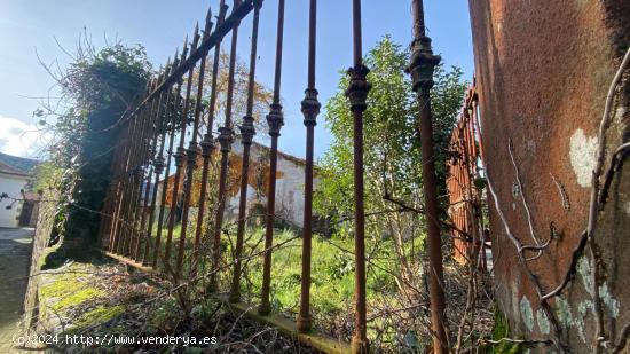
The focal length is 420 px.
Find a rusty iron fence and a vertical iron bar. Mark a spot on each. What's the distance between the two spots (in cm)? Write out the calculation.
Rusty iron fence: at (467, 185), depth ≈ 330.3 cm
Vertical iron bar: at (204, 143), depth ≈ 284.4 cm
Offset in the image plane ≈ 195.7 cm
Depth offset = 330.3 - 284.4 = 45.9 cm
Distance = sqrt(offset in the image plane^2 + depth offset^2) = sqrt(195.7^2 + 45.9^2) = 201.0 cm
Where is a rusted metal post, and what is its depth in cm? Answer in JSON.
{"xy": [193, 150], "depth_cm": 303.2}
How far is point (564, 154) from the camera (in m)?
1.429
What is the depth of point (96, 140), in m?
4.937
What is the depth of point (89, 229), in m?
4.732
